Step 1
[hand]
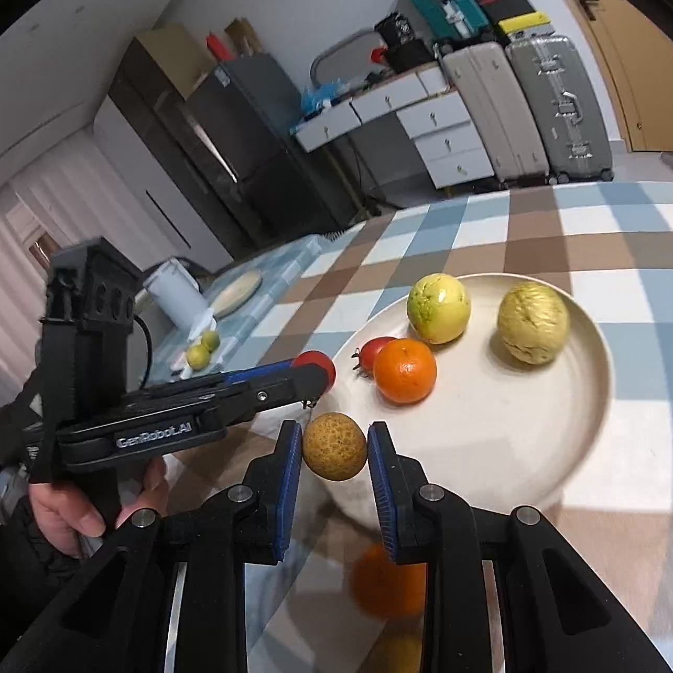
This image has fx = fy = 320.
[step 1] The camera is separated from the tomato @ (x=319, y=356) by 191mm.
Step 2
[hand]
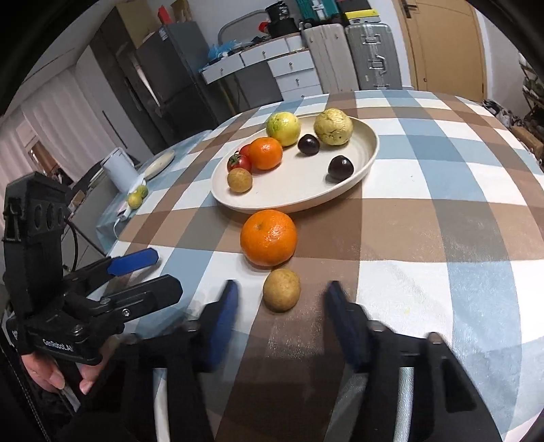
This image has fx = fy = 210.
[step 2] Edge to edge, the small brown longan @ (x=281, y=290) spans 24mm.
